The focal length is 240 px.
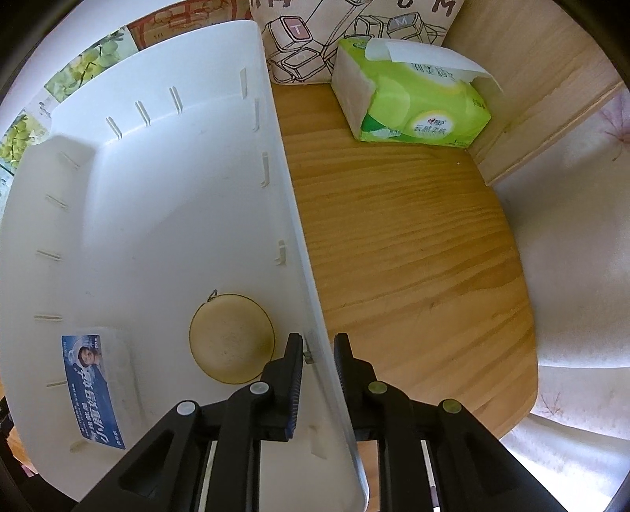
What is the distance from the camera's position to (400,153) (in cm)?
18.1

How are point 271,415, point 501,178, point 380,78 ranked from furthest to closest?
point 501,178 → point 380,78 → point 271,415

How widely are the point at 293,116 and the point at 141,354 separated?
9.08 inches

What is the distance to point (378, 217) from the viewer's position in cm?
16.8

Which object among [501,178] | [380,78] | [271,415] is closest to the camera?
[271,415]

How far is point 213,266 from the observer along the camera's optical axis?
15.9 cm

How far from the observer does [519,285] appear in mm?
179

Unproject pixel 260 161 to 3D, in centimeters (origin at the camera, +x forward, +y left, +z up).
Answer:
(17.3, 4.5, 9.0)

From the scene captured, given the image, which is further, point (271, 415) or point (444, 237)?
point (444, 237)

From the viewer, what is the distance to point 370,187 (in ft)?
0.56

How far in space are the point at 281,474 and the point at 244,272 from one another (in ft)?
0.49

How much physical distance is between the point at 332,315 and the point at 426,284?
7.2 cm

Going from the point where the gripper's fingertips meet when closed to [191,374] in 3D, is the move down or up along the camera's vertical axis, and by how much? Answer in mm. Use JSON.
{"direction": "down", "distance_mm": 31}

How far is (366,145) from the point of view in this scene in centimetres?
17.8

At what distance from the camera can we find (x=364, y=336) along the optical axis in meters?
0.15

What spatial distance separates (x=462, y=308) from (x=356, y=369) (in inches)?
4.81

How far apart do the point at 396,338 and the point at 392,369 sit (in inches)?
0.86

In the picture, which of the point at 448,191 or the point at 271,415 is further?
the point at 448,191

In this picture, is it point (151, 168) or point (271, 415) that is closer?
point (271, 415)

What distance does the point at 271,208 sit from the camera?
0.17m

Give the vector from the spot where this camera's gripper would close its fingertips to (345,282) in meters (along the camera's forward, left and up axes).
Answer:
(0.029, -0.017, 0.032)

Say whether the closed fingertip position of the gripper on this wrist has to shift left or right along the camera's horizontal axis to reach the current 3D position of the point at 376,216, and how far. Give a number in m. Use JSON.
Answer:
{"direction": "right", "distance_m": 0.041}

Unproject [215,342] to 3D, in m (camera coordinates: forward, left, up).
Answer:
(0.139, 0.064, -0.041)

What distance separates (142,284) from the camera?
155 millimetres

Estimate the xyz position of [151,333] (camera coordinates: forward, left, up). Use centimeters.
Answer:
(14.7, 12.4, -4.2)

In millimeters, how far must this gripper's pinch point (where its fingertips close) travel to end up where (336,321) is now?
28

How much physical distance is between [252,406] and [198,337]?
9.1 centimetres
